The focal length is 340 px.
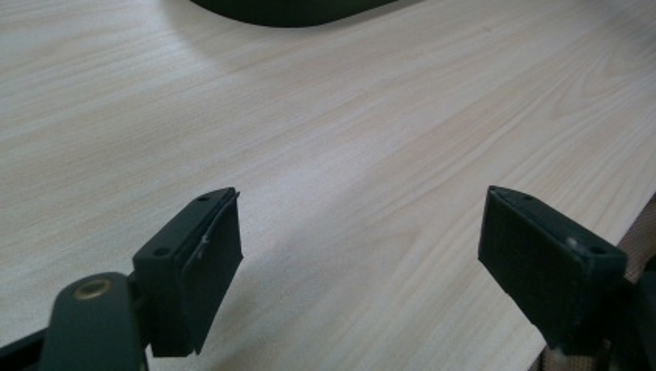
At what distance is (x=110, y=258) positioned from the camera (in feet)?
0.399

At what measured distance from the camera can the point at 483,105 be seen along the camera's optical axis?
0.205 meters

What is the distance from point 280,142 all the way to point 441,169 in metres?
0.084

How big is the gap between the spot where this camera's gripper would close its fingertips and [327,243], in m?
0.037

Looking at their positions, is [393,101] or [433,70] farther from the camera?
[433,70]

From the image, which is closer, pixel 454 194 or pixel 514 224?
pixel 514 224

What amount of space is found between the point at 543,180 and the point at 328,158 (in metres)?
0.124

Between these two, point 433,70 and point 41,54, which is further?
point 433,70

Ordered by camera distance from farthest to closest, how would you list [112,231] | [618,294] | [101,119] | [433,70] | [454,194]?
[433,70], [454,194], [101,119], [112,231], [618,294]

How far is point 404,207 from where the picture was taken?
0.521ft

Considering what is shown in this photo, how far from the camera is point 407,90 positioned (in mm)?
197

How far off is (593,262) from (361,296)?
0.285 ft

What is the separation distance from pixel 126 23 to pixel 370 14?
5.77 inches

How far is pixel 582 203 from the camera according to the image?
0.607 ft

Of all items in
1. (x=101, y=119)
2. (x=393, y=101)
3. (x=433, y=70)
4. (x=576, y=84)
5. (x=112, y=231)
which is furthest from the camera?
(x=576, y=84)

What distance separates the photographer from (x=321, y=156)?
16.2cm

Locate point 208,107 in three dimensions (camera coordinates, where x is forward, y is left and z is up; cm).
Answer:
(16.2, 5.7, 3.7)

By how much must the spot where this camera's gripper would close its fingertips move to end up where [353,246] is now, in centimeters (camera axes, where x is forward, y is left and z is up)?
(3.2, -0.1, -2.0)

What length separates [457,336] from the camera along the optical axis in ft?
0.445

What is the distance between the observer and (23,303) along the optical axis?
0.110 m

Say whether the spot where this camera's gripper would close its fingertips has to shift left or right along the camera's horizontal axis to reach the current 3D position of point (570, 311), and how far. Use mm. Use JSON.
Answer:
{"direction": "right", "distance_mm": 38}

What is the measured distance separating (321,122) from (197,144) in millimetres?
61

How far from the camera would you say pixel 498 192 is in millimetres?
90

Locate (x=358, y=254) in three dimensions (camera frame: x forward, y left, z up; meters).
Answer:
(0.143, -0.014, -0.030)

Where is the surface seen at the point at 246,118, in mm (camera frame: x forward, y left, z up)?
(163, 39, 33)

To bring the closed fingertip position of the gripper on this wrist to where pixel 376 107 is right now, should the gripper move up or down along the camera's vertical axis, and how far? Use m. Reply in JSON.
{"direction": "up", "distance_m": 0.050}

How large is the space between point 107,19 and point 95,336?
18.2 centimetres
